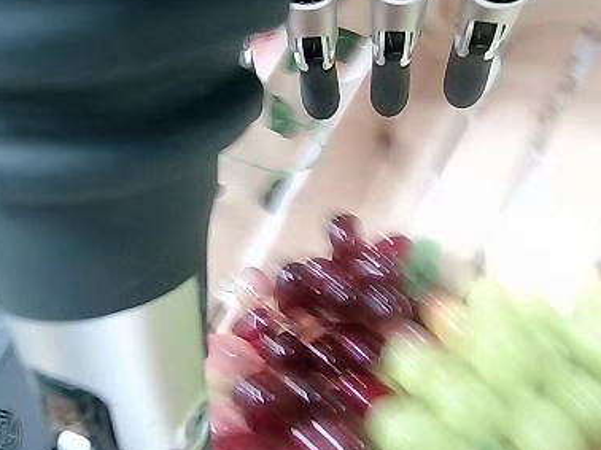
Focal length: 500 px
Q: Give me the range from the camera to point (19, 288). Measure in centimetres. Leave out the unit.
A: 6.3
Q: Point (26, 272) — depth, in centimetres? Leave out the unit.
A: 6.2
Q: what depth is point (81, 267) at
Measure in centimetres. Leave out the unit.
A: 6.3
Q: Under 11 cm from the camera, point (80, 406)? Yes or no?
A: yes
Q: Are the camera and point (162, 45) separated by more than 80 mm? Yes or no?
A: no
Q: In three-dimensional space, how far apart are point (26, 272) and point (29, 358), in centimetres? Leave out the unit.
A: 1.6
